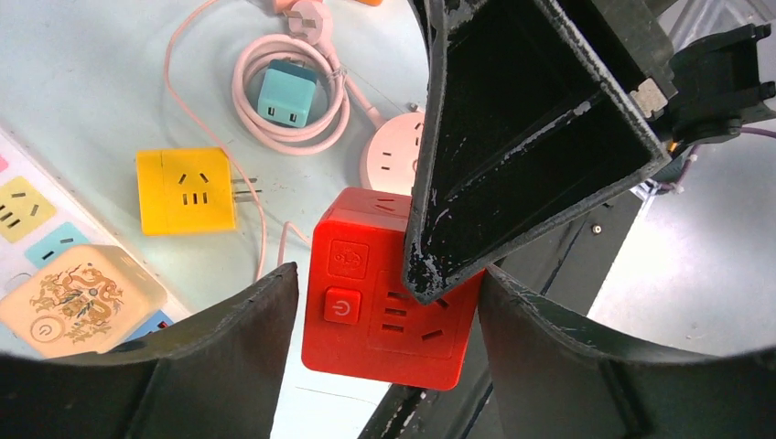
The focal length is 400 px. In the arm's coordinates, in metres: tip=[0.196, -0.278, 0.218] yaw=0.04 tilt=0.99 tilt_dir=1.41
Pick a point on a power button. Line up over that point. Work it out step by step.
Power button: pixel (339, 305)
Going straight down, the gripper lands at: (386, 270)
Offset right in the picture ≈ -0.018 m
Offset up in the picture ≈ -0.011 m
Picture right, in the arm's axes = (cos(yaw), sin(yaw)) = (cos(0.04), sin(0.04)) = (0.999, 0.040)
Picture up, in the arm's axes = (-sin(yaw), cos(yaw)) = (-0.040, 0.999)
Move = offset right × picture right + offset up × picture up = -0.018 × (0.999, 0.040) + (-0.011) × (-0.040, 0.999) = (-0.018, -0.012) m
Goal = tip + move = (0.196, -0.278) + (-0.018, -0.012) = (0.178, -0.290) m
Distance to move = √((-0.018)² + (-0.012)²) = 0.022 m
Lined up before moving (within 0.02 m)? 0.022 ≥ 0.02, so no
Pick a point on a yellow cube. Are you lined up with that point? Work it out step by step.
Yellow cube: pixel (184, 191)
Going straight down, the gripper lands at: (386, 270)
Offset right in the picture ≈ -0.100 m
Offset up in the picture ≈ 0.050 m
Picture right, in the arm's axes = (cos(yaw), sin(yaw)) = (cos(0.04), sin(0.04)) = (0.999, 0.040)
Picture up, in the arm's axes = (-sin(yaw), cos(yaw)) = (-0.040, 0.999)
Move = offset right × picture right + offset up × picture up = -0.100 × (0.999, 0.040) + 0.050 × (-0.040, 0.999) = (-0.102, 0.046) m
Goal = tip + move = (0.196, -0.278) + (-0.102, 0.046) = (0.094, -0.232) m
Distance to move = √((-0.102)² + 0.046²) = 0.112 m
Lined up (within 0.02 m)? 0.112 ≥ 0.02, so no
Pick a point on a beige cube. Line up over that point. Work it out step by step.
Beige cube: pixel (78, 298)
Going straight down, the gripper lands at: (386, 270)
Offset right in the picture ≈ -0.147 m
Offset up in the picture ≈ -0.017 m
Picture right, in the arm's axes = (cos(yaw), sin(yaw)) = (cos(0.04), sin(0.04)) = (0.999, 0.040)
Picture up, in the arm's axes = (-sin(yaw), cos(yaw)) = (-0.040, 0.999)
Move = offset right × picture right + offset up × picture up = -0.147 × (0.999, 0.040) + (-0.017) × (-0.040, 0.999) = (-0.146, -0.023) m
Goal = tip + move = (0.196, -0.278) + (-0.146, -0.023) = (0.050, -0.301) m
Distance to move = √((-0.146)² + (-0.023)²) = 0.148 m
Lined up before moving (within 0.02 m)? 0.148 ≥ 0.02, so no
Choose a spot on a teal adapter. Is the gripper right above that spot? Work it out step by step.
Teal adapter: pixel (285, 92)
Going straight down, the gripper lands at: (386, 270)
Offset right in the picture ≈ -0.033 m
Offset up in the picture ≈ 0.138 m
Picture right, in the arm's axes = (cos(yaw), sin(yaw)) = (cos(0.04), sin(0.04)) = (0.999, 0.040)
Picture up, in the arm's axes = (-sin(yaw), cos(yaw)) = (-0.040, 0.999)
Move = offset right × picture right + offset up × picture up = -0.033 × (0.999, 0.040) + 0.138 × (-0.040, 0.999) = (-0.038, 0.137) m
Goal = tip + move = (0.196, -0.278) + (-0.038, 0.137) = (0.158, -0.141) m
Distance to move = √((-0.038)² + 0.137²) = 0.142 m
Lined up (within 0.02 m)? 0.142 ≥ 0.02, so no
